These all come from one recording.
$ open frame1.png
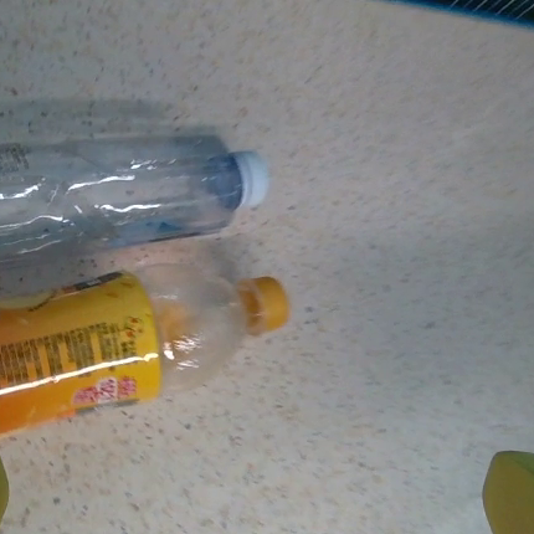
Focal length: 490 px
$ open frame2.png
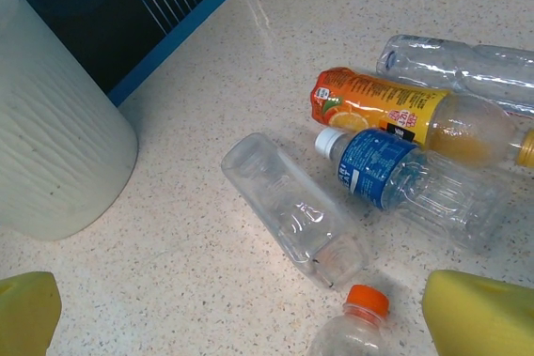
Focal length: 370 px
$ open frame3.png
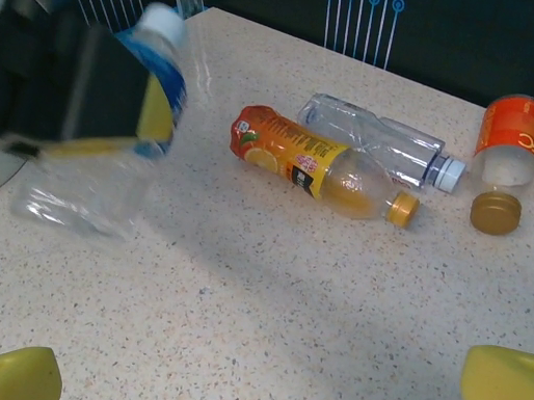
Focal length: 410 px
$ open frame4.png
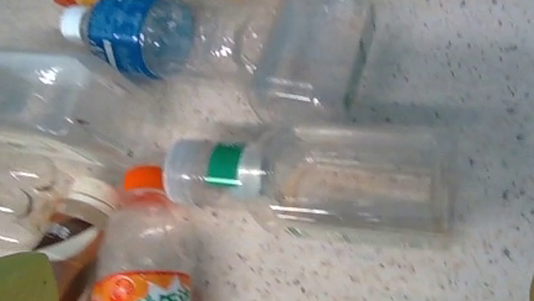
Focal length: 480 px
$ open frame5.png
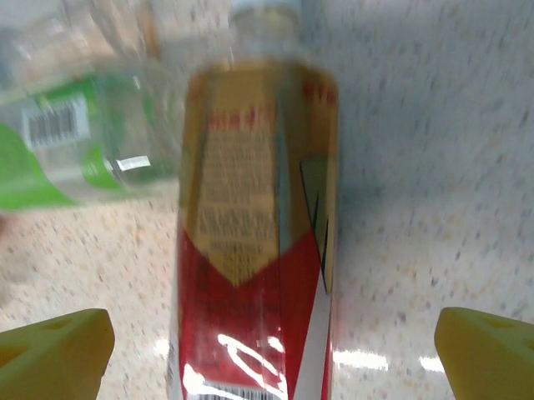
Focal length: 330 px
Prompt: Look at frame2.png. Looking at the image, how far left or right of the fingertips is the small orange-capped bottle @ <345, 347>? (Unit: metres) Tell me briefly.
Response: Looks like 0.078 m right.

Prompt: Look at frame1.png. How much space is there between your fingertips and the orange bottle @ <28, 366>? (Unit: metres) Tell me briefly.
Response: Roughly 0.119 m.

